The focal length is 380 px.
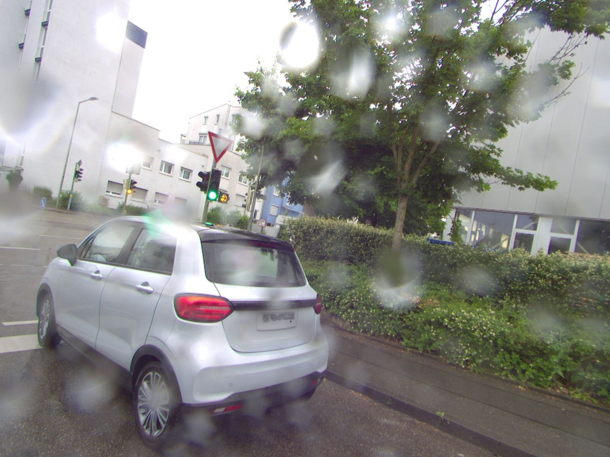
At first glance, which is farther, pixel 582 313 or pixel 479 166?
pixel 479 166

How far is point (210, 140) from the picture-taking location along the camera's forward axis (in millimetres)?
9921

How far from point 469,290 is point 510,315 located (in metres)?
1.33

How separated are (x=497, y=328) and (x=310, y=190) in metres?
10.4

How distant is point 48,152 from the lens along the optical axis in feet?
97.0

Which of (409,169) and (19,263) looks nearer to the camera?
(409,169)

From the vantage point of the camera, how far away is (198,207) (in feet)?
145

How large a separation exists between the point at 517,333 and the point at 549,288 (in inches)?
65.1

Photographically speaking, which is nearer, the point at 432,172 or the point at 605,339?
the point at 605,339

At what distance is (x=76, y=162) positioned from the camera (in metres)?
31.4

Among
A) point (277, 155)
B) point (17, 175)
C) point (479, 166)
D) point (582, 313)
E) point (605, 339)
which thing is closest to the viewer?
point (605, 339)

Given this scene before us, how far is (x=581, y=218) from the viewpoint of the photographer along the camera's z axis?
14.1 m

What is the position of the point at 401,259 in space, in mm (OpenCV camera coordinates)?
(2199, 690, 8681)

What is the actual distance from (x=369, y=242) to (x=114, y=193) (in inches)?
1297

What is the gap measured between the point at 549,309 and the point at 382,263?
3122 millimetres

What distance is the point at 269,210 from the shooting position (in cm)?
5410

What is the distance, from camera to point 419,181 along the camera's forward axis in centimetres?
872

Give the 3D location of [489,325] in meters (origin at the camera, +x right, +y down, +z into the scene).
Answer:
(2.62, 1.33, 5.42)

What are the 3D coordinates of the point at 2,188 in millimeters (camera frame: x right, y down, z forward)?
(-24811, -3146, 30039)

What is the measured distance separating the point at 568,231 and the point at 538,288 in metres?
9.77

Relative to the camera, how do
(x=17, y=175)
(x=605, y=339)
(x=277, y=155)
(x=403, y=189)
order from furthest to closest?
1. (x=17, y=175)
2. (x=277, y=155)
3. (x=403, y=189)
4. (x=605, y=339)

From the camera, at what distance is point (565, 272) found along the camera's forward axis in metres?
6.29

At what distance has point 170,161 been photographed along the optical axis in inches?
1573
